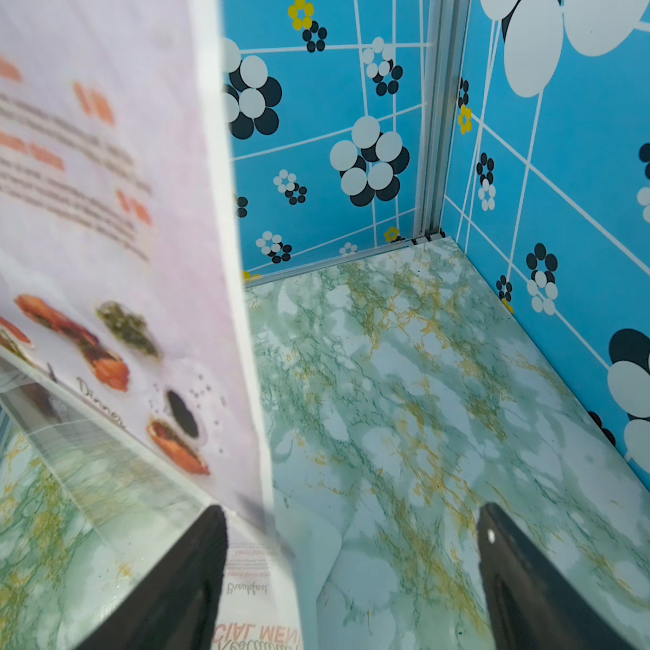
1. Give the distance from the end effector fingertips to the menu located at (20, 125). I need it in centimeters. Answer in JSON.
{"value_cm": 10.5}
